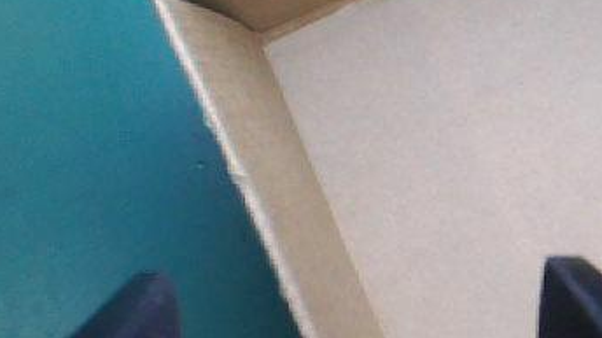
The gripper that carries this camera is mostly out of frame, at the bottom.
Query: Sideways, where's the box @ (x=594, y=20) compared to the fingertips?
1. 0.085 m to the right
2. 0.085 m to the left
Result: 1.
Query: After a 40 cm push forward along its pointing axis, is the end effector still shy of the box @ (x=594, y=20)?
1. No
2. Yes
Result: 1.
